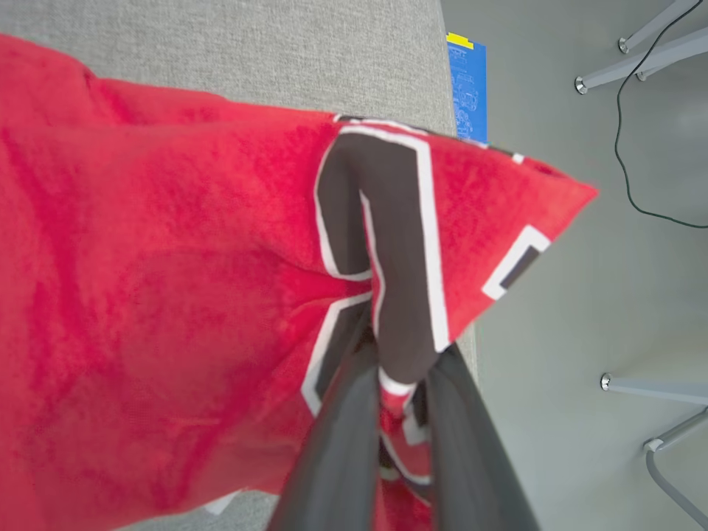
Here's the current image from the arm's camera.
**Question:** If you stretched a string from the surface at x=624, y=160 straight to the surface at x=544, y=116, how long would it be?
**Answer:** 298mm

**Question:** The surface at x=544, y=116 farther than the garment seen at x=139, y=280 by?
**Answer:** 721mm

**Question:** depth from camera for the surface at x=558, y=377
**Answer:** 852mm

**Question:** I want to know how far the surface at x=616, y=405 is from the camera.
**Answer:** 921mm

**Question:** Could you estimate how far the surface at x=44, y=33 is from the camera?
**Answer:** 150mm

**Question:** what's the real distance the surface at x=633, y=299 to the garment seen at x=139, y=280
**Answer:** 1170mm

